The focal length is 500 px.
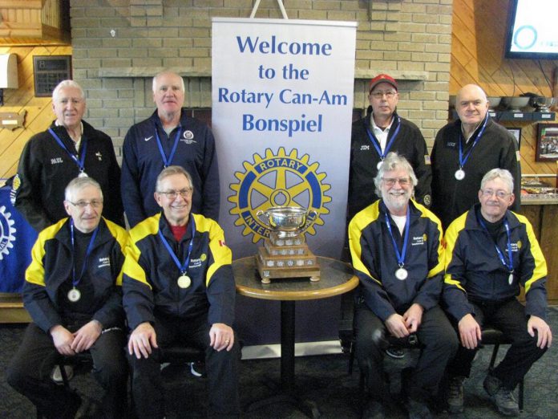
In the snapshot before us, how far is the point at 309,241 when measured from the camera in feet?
10.2

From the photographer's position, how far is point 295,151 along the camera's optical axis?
3012 millimetres

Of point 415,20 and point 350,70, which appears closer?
point 350,70

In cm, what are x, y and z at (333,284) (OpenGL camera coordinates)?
(26, -37, -245)

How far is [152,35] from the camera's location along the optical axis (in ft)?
12.0

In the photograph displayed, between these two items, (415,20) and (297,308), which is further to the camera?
(415,20)

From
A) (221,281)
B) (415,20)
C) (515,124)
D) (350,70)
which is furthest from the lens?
(515,124)

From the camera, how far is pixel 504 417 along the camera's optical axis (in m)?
2.56

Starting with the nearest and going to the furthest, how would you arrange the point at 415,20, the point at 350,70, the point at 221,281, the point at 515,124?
1. the point at 221,281
2. the point at 350,70
3. the point at 415,20
4. the point at 515,124

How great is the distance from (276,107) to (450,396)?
6.11ft

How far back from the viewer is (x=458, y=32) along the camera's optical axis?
14.4 ft

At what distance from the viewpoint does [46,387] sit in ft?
7.32

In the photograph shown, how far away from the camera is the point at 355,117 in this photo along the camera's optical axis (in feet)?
13.0

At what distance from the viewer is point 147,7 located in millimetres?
3613

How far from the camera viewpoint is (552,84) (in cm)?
453

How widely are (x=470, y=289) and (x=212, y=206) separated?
1.46 m

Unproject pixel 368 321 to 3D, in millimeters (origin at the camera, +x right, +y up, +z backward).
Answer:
(441, -552, -2467)

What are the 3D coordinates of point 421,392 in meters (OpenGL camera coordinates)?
(0.71, -0.91, -2.49)

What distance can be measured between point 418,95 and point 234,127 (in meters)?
1.69

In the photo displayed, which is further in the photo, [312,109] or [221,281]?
[312,109]

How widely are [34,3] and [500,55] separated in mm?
3822

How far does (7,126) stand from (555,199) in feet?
15.1

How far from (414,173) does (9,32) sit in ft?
9.74
